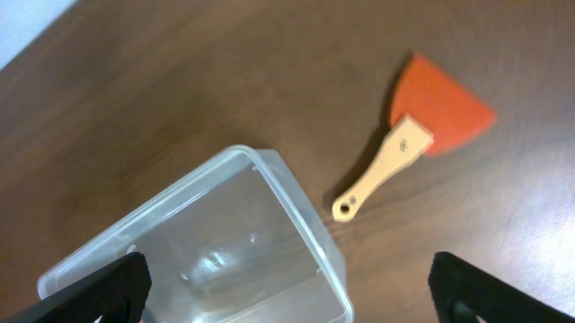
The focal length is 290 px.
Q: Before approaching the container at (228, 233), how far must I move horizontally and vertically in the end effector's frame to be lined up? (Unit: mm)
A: 73 left, 168 down
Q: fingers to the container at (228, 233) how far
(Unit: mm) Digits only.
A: 292
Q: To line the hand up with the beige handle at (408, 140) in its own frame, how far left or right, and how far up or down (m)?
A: 0.123 right, 0.032 down
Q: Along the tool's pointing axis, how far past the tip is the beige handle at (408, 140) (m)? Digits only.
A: 0.204
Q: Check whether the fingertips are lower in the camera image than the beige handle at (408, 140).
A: yes
